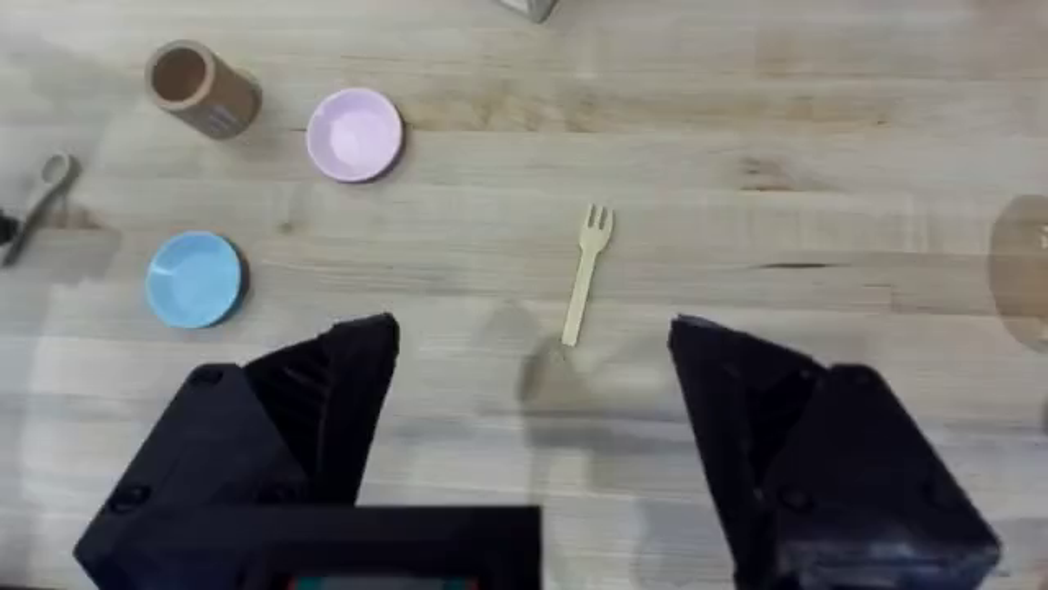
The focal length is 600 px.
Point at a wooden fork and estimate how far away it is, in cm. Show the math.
Position in the image: (583, 269)
Opposite edges: (561, 342), (603, 207)
Apparent size = sqrt((603 - 561)**2 + (342 - 207)**2) = 141 px
True size ~ 11.0 cm
Distance = focal length * true size / apparent size = 600 * 11.0 / 141 = 46.8 cm
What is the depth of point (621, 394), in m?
0.452
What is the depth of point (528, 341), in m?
0.463
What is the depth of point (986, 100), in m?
0.458
